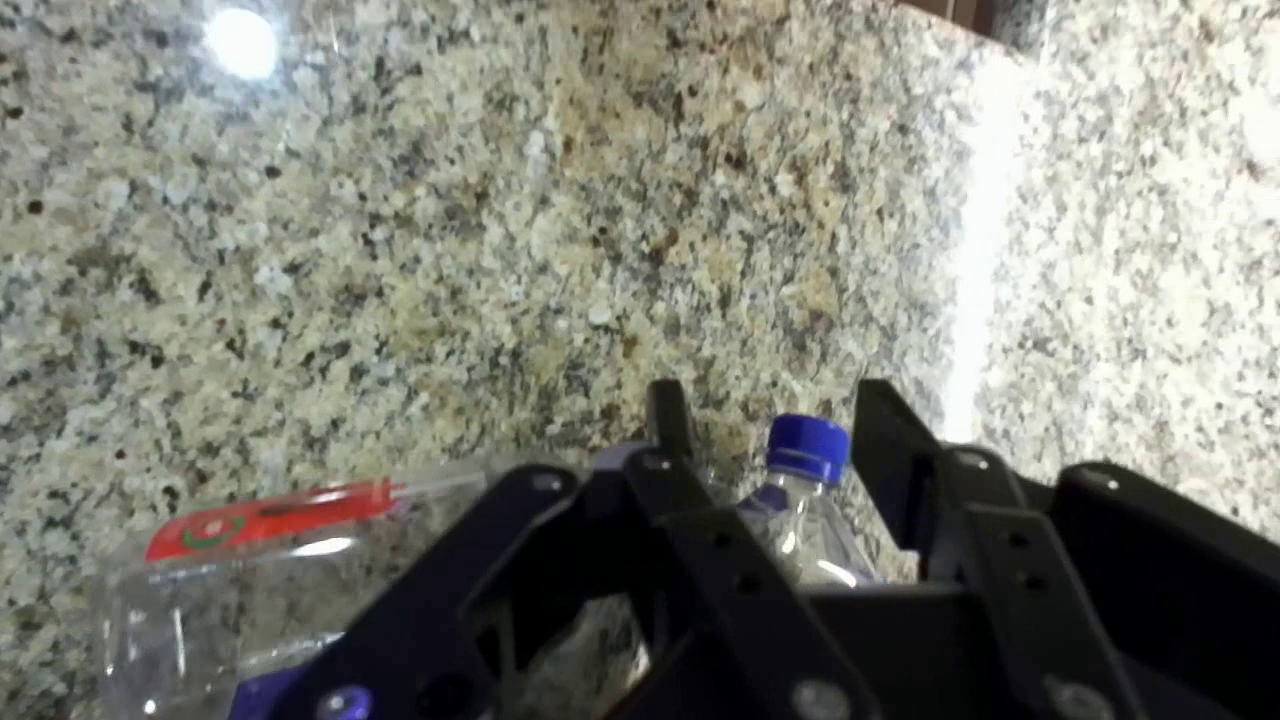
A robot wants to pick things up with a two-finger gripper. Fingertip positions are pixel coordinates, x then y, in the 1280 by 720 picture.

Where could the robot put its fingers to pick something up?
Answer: [[257, 457], [282, 580]]

